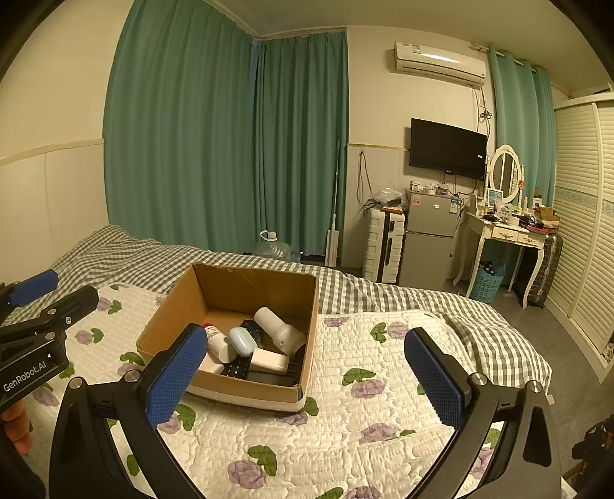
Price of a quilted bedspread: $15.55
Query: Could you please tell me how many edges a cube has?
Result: Twelve edges
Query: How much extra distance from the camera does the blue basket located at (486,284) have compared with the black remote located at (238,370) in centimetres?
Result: approximately 118 cm
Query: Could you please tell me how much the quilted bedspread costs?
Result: $15.55
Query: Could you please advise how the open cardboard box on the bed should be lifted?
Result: Support it from underneath and keep it level so that nothing inside tips out.
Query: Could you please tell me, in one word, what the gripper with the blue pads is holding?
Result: Nothing
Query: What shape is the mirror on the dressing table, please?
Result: The mirror is oval.
